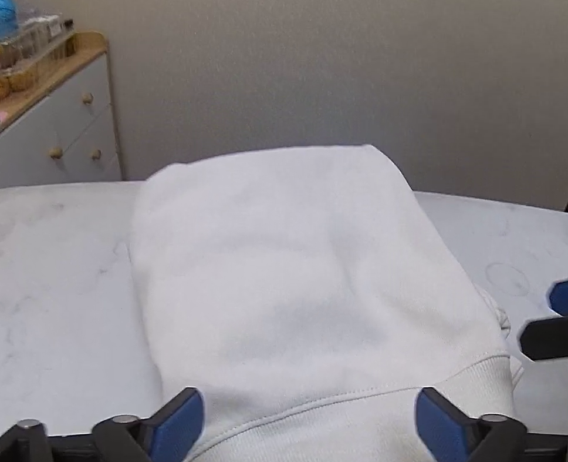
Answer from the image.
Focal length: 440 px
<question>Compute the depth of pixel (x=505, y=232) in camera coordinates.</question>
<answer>0.413 metres, roughly.</answer>
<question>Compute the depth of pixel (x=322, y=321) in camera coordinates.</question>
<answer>0.204 metres, roughly.</answer>
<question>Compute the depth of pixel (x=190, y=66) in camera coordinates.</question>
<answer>0.937 metres, roughly.</answer>
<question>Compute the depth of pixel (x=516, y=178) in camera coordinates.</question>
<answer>1.060 metres, roughly.</answer>
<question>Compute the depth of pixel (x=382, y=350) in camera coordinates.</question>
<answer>0.203 metres, roughly.</answer>
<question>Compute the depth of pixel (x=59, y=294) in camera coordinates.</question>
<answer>0.315 metres, roughly.</answer>
